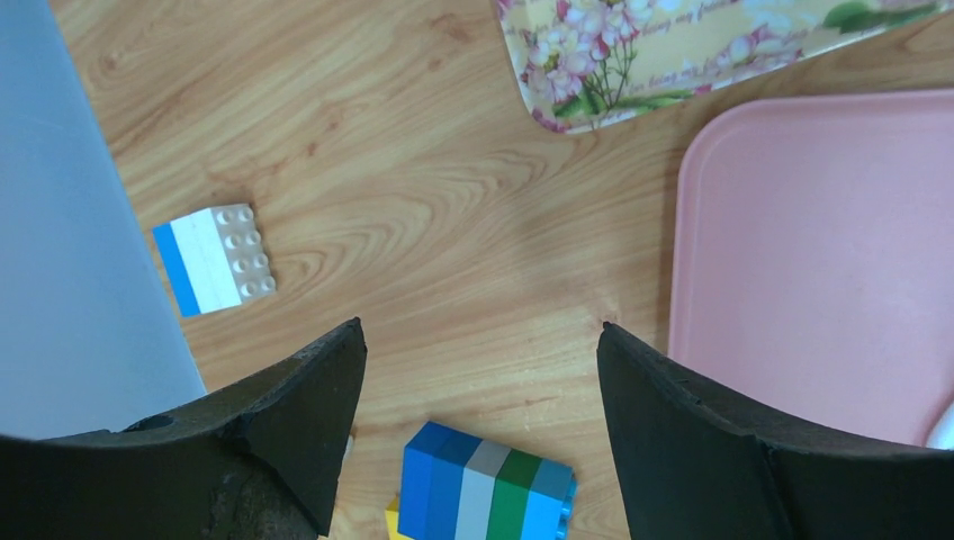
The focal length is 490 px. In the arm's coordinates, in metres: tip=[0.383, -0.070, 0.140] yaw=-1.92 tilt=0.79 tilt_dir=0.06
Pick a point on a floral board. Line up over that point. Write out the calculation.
Floral board: pixel (614, 59)
Going straight down, the gripper lands at: (566, 269)
Error right in the picture ≈ 0.021 m
Error up in the picture ≈ 0.104 m
Picture right, in the arm's axes = (cos(yaw), sin(yaw)) = (cos(-1.92), sin(-1.92)) = (-0.342, -0.940)
Picture up, in the arm's axes = (-sin(yaw), cos(yaw)) = (0.940, -0.342)
Move = error right × picture right + error up × picture up = 0.021 × (-0.342, -0.940) + 0.104 × (0.940, -0.342) = (0.091, -0.055) m
Goal = tip + move = (0.383, -0.070) + (0.091, -0.055) = (0.474, -0.125) m
Distance to move = √(0.091² + (-0.055)²) = 0.106 m
Lined up already (within 0.02 m)? 0.106 ≥ 0.02, so no
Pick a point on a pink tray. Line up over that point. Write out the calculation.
Pink tray: pixel (812, 321)
Going straight down, the gripper lands at: (566, 269)
Error right in the picture ≈ 0.117 m
Error up in the picture ≈ -0.016 m
Picture right, in the arm's axes = (cos(yaw), sin(yaw)) = (cos(-1.92), sin(-1.92)) = (-0.342, -0.940)
Picture up, in the arm's axes = (-sin(yaw), cos(yaw)) = (0.940, -0.342)
Move = error right × picture right + error up × picture up = 0.117 × (-0.342, -0.940) + (-0.016) × (0.940, -0.342) = (-0.055, -0.105) m
Goal = tip + move = (0.383, -0.070) + (-0.055, -0.105) = (0.328, -0.175) m
Distance to move = √((-0.055)² + (-0.105)²) = 0.119 m
Lined up already (within 0.02 m)? 0.119 ≥ 0.02, so no
